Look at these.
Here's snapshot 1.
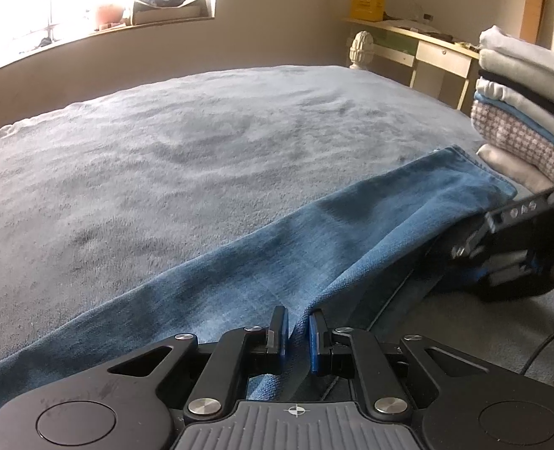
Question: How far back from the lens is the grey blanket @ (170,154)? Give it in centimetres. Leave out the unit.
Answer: 39.0

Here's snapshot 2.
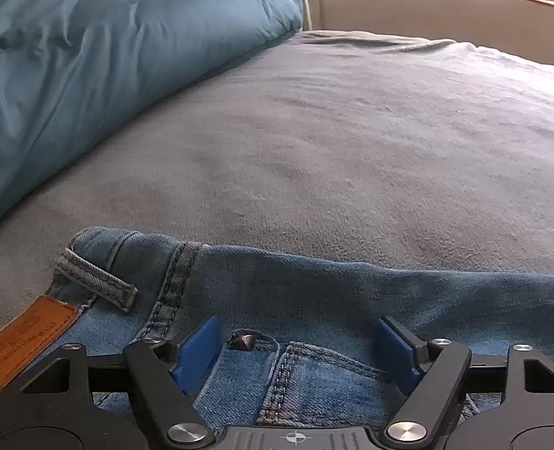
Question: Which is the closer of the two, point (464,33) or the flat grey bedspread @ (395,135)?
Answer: flat grey bedspread @ (395,135)

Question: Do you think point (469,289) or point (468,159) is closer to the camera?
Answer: point (469,289)

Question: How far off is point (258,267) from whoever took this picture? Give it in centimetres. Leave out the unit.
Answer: 16.8

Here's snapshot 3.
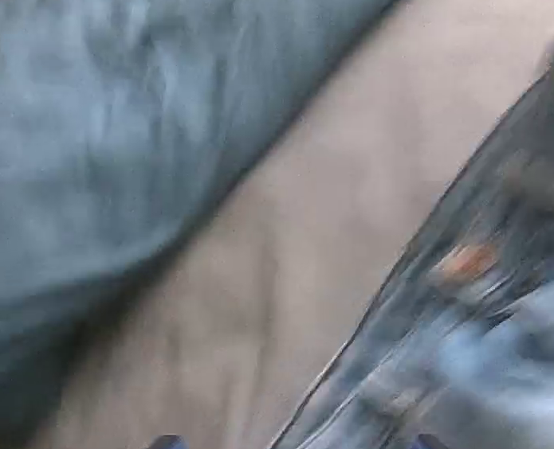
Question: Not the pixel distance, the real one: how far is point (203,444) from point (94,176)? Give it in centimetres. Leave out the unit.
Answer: 27.8

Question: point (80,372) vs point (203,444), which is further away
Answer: point (80,372)

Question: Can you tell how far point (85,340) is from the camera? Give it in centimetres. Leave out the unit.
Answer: 54.8

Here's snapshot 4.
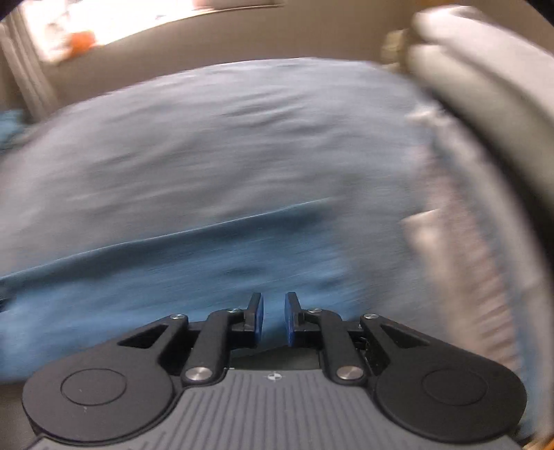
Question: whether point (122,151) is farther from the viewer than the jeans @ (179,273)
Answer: yes

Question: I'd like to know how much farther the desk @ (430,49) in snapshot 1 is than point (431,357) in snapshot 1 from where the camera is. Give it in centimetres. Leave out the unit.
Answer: 100.8

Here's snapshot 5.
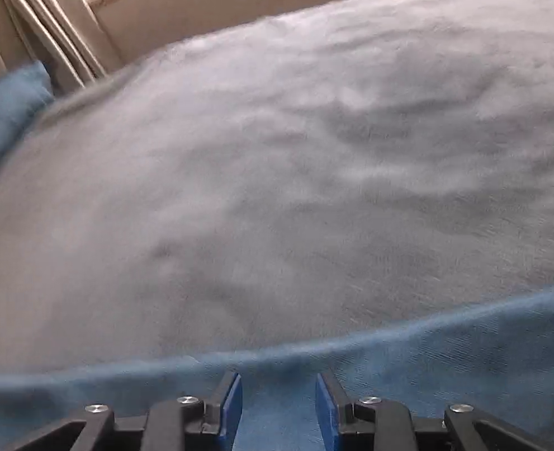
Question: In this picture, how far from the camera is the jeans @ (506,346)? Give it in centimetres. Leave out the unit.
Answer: 14.8

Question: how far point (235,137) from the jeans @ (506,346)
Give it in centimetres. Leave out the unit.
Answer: 28.6

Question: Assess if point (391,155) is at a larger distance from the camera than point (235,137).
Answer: no

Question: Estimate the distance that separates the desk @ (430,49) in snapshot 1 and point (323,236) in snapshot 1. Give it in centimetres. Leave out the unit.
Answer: 129.0

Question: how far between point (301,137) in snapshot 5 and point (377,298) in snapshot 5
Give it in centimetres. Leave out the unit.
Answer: 16.9

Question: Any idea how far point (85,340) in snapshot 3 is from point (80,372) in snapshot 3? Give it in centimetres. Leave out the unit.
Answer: 4.1

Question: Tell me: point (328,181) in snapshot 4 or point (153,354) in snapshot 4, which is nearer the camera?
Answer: point (153,354) in snapshot 4

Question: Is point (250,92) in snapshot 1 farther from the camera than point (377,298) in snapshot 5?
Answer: yes

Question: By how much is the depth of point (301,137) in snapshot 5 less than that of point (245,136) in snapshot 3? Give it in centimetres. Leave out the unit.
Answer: 23.5

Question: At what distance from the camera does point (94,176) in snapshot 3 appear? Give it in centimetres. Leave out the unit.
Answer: 52.1

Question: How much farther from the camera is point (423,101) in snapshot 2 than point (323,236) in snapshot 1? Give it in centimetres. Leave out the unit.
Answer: 10.3

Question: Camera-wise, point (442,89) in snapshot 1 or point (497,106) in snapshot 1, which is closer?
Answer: point (497,106) in snapshot 1

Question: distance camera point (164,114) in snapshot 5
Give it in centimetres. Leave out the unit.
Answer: 48.7

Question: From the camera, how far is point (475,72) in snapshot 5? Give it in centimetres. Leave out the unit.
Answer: 32.0

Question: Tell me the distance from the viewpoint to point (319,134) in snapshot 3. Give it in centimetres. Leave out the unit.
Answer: 50.8

